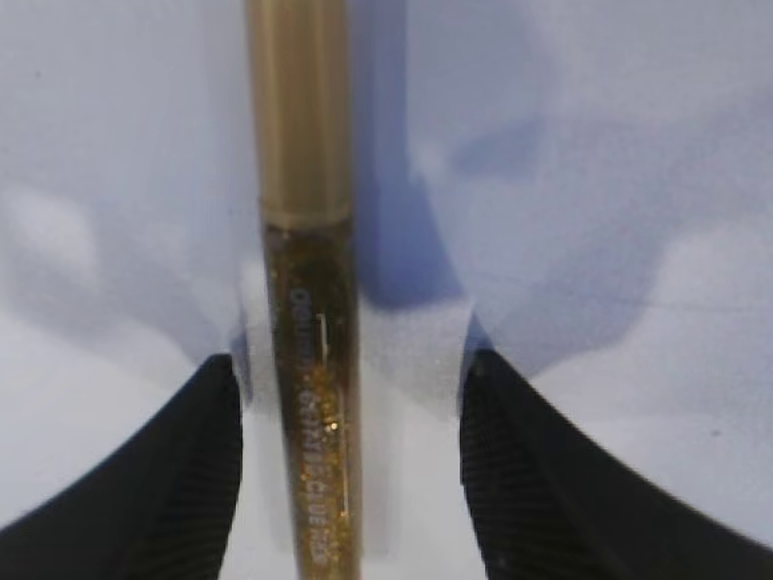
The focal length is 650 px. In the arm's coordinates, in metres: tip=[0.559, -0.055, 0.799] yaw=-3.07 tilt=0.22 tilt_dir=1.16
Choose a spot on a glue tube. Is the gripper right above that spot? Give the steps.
Glue tube: at (307, 275)
Going straight down, the gripper lands at: (348, 371)
Error right in the picture ≈ -0.006 m
Error up in the picture ≈ 0.029 m
Picture right, in the arm's axes = (cos(yaw), sin(yaw)) = (cos(-3.07), sin(-3.07)) = (-0.997, -0.072)
Picture up, in the arm's axes = (-sin(yaw), cos(yaw)) = (0.072, -0.997)
Move = error right × picture right + error up × picture up = -0.006 × (-0.997, -0.072) + 0.029 × (0.072, -0.997) = (0.008, -0.028) m
Target = tip + move = (0.559, -0.055) + (0.008, -0.028) = (0.567, -0.083) m
Length of the move = √(0.008² + (-0.028)²) = 0.029 m
Lined up (within 0.02 m)? 0.029 ≥ 0.02, so no
